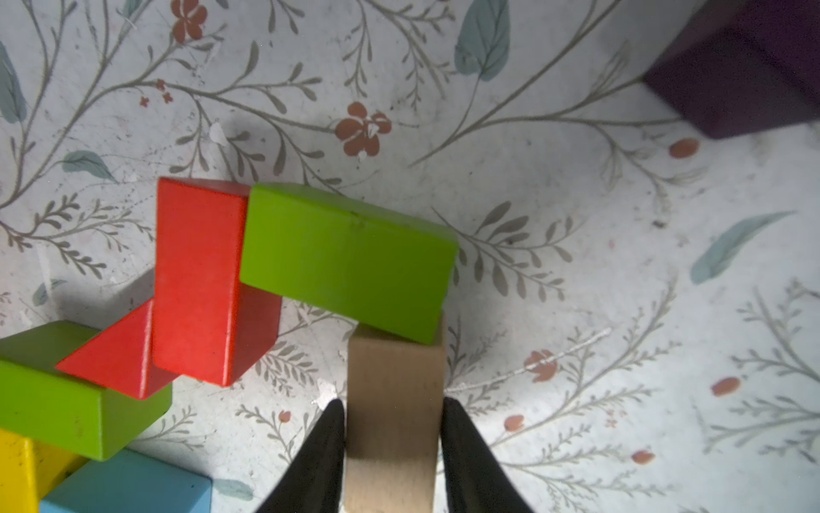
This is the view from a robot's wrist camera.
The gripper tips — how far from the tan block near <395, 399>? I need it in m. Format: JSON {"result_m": 0.016}
